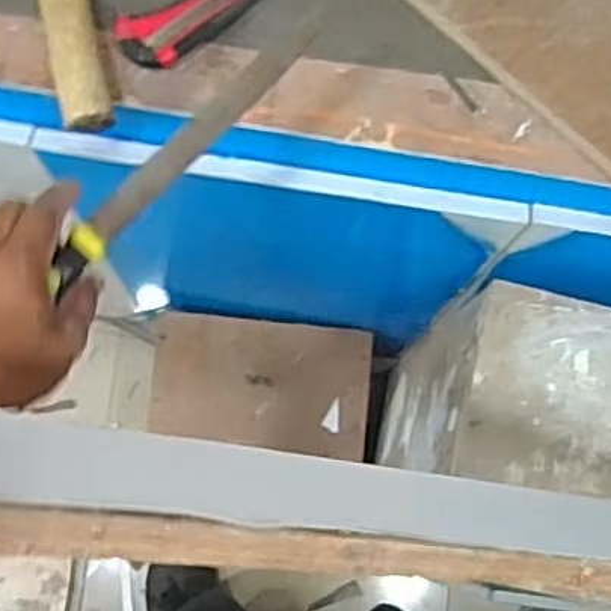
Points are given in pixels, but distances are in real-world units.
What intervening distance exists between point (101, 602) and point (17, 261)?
1015 mm

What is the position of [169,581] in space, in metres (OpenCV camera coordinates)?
(-0.216, 0.442, 1.344)

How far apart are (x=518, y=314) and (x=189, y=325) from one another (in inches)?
21.13

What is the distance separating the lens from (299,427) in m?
1.232

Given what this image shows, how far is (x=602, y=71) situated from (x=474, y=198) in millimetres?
140

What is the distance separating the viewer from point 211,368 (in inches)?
48.35

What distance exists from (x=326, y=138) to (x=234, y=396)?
58.7 cm

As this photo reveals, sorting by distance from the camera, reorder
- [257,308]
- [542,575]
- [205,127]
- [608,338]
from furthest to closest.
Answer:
[257,308]
[608,338]
[205,127]
[542,575]

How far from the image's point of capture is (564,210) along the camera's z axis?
0.759m

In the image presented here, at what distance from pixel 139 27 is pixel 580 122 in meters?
0.350

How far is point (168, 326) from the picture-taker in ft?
4.049

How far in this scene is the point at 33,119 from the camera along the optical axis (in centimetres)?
75.2

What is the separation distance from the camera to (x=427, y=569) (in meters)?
0.361

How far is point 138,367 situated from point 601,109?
93.0 centimetres

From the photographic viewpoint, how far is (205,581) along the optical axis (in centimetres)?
137.0

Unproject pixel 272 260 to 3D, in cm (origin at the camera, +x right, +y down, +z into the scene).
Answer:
(-4.8, -6.3, 135.0)

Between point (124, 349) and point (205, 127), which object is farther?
point (124, 349)

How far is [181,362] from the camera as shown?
1228mm

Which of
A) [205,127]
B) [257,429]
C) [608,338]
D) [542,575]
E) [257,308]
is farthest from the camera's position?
[257,308]

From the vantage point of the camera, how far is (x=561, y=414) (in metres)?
0.821

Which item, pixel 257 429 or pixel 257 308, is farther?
pixel 257 308

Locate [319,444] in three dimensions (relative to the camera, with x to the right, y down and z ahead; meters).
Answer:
(0.021, 0.202, 1.233)

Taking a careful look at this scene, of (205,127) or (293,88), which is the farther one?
(293,88)
